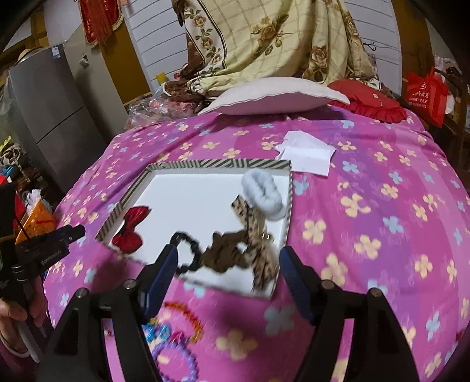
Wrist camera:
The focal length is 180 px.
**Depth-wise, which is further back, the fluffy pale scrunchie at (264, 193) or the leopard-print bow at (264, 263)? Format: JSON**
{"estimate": "fluffy pale scrunchie"}

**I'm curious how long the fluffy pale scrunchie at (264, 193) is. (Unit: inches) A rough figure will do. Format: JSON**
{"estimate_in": 3}

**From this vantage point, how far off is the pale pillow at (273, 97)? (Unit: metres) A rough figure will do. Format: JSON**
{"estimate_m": 0.41}

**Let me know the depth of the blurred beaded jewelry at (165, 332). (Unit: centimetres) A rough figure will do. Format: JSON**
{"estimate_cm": 18}

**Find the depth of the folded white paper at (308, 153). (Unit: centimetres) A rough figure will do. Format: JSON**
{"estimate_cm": 32}

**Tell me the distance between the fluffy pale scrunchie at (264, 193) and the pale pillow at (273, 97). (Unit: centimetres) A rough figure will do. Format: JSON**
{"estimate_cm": 32}

